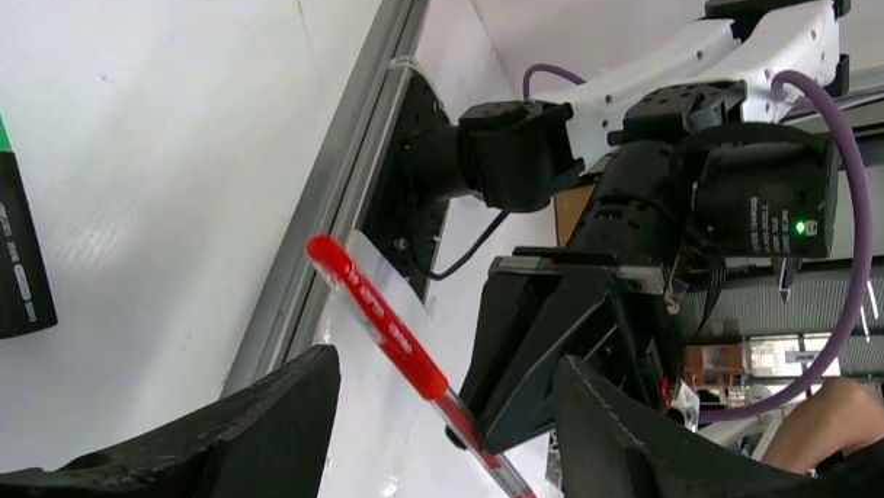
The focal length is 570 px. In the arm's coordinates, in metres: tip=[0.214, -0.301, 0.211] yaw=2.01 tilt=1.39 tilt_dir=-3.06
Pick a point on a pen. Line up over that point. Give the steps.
Pen: pixel (330, 259)
Spot straight below the gripper: (29, 396)
Gap right in the picture ~ -0.019 m, ignoring height (the point only appears right of the landing spot because of the viewpoint)
Gap up in the picture ~ 0.025 m
Picture right, in the arm's axes = (cos(yaw), sin(yaw)) = (cos(2.01), sin(2.01)) = (-0.425, 0.905)
Picture up, in the arm's axes = (-sin(yaw), cos(yaw)) = (-0.905, -0.425)
Move = gap right * picture right + gap up * picture up = -0.019 * (-0.425, 0.905) + 0.025 * (-0.905, -0.425) = (-0.015, -0.028) m
New position = tip + move = (0.214, -0.301) + (-0.015, -0.028) = (0.199, -0.329) m
Distance to move = sqrt((-0.015)**2 + (-0.028)**2) = 0.032 m
Lined up before the move (within 0.02 m)? 0.032 >= 0.02, so no
